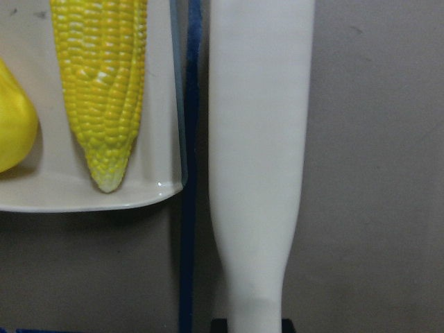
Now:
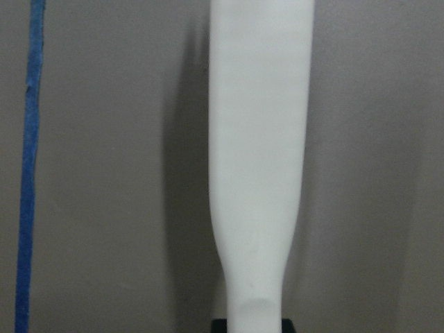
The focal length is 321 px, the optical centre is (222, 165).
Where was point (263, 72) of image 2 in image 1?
moved
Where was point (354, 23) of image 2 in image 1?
out of view
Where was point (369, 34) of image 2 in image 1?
out of view
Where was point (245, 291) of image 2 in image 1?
moved
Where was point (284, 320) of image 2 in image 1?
on the gripper
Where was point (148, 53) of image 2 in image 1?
hidden
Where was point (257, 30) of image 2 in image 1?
moved
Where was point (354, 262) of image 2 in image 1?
out of view
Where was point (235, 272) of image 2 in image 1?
moved
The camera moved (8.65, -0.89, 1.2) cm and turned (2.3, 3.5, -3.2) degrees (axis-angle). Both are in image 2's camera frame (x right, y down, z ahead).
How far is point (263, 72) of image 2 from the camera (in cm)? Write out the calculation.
Same point in image 1: it moved, so can't triangulate
Depth ≈ 8.9 cm
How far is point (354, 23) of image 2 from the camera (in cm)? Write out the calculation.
Same point in image 1: out of view, so can't triangulate
Depth ≈ 21.1 cm
